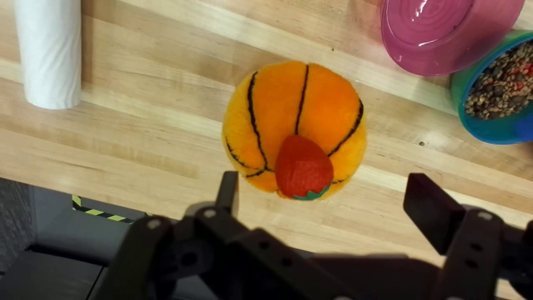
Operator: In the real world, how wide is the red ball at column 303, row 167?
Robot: Around 1.6 in across.
